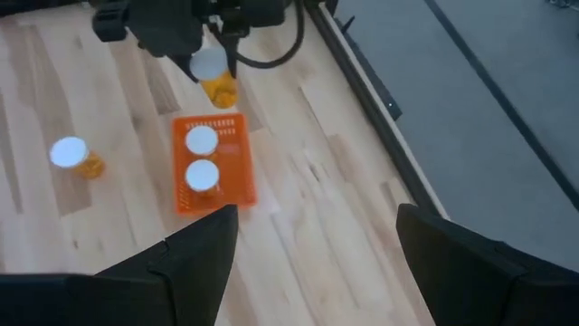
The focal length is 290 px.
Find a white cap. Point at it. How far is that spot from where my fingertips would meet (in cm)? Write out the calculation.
Where the fingertips would meet: at (318, 214), depth ~ 10.9 cm
White cap: at (202, 175), depth ~ 41.2 cm
Ahead = object depth - fingertip depth = 41.2 - 10.9 = 30.3 cm
Right of the fingertips ~ -13.4 cm
Down from the fingertips ~ -0.3 cm
Total distance = sqrt(ahead**2 + right**2 + down**2) = sqrt(30.3**2 + (-13.4)**2 + (-0.3)**2) = 33.1 cm
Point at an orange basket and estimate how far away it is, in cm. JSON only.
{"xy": [236, 186], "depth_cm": 48.0}
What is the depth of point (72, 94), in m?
0.499
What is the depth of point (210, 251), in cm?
7.9
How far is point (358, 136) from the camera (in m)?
0.546
